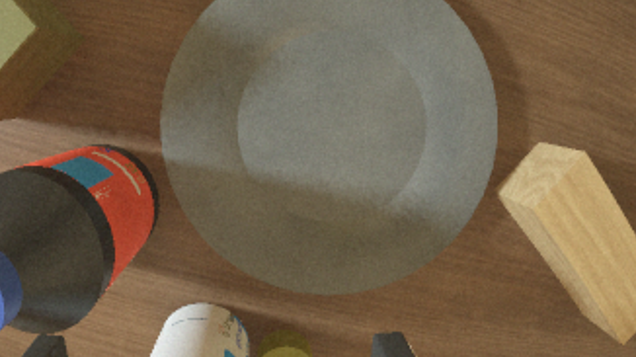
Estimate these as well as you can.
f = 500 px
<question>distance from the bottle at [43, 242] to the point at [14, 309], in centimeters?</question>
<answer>around 2.6cm</answer>
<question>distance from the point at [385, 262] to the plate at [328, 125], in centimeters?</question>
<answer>around 8.1cm</answer>
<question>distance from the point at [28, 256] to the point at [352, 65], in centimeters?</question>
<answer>around 18.7cm</answer>
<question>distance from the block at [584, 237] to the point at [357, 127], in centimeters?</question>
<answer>around 13.9cm</answer>
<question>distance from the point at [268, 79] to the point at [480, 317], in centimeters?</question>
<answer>around 19.6cm</answer>
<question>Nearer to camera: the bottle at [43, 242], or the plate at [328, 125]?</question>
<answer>the bottle</answer>
